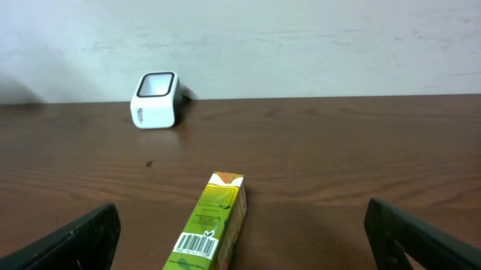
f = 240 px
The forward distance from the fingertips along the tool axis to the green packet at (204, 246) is 3 inches.
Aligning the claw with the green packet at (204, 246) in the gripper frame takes 1 inch left and 4 inches down.
